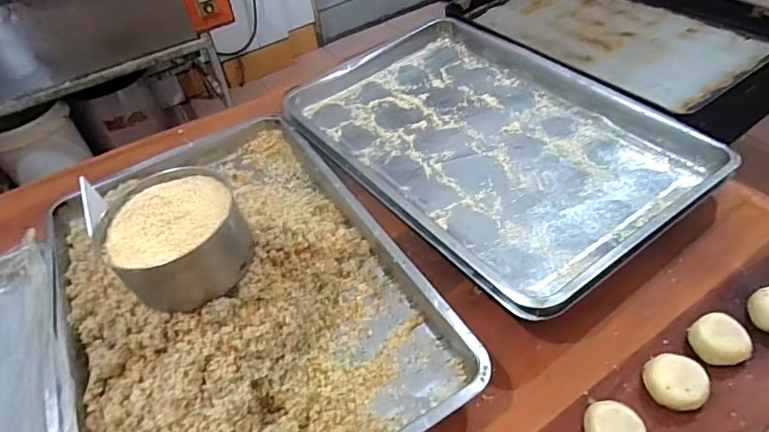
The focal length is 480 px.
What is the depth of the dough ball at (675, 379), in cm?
47.6
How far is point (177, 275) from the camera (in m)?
0.479
